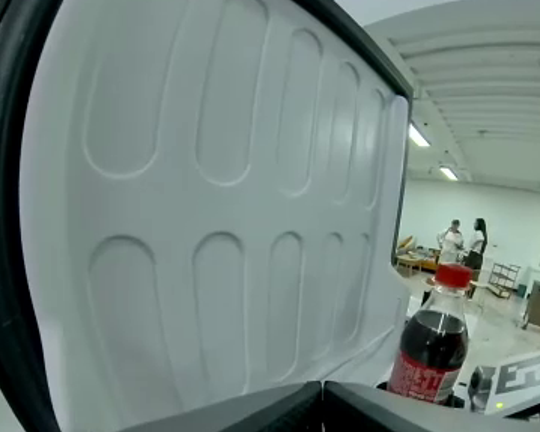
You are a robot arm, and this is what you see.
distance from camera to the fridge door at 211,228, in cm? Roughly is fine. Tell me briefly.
The distance between the lens and the fridge door at 211,228 is 15 cm.
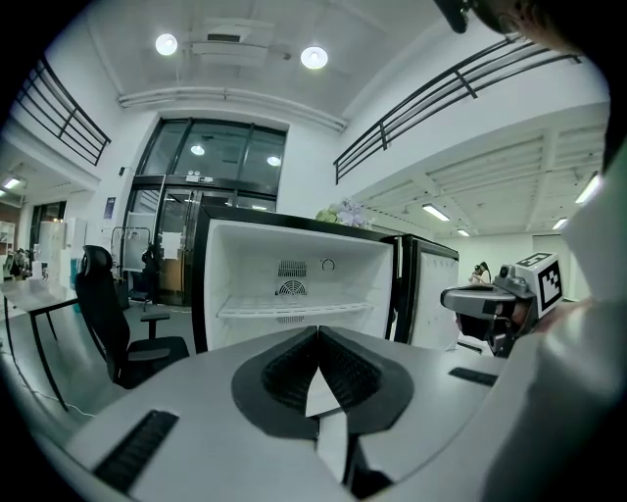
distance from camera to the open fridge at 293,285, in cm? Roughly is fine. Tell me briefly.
The distance between the lens and the open fridge at 293,285 is 45 cm.
